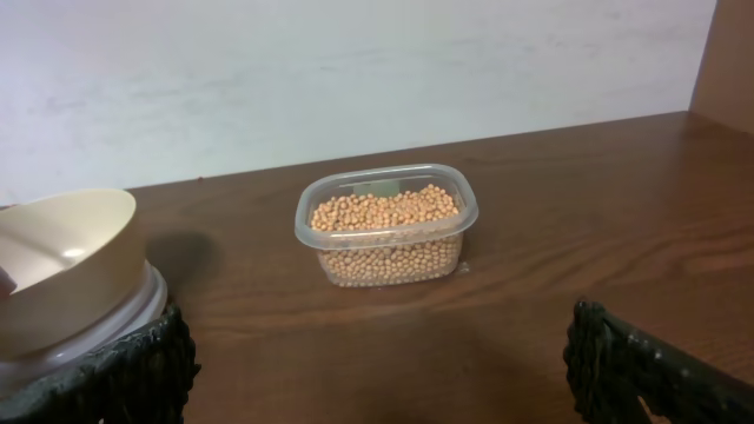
What distance is the bowl @ (72, 240) from the camera at?
Answer: Roughly 14.7 in.
gripper to the bowl @ (72, 240): go left or go right?
Answer: Left.
